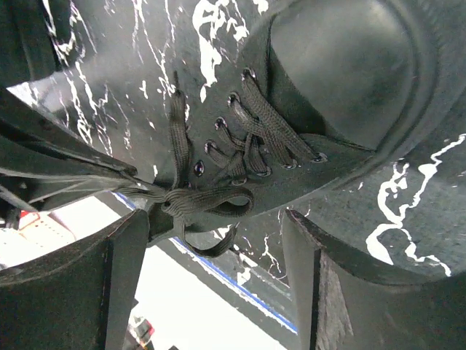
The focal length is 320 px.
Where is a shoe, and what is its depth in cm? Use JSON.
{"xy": [341, 85], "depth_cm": 11.1}
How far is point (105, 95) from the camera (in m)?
0.31
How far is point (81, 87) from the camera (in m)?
0.33
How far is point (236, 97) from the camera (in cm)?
14.4
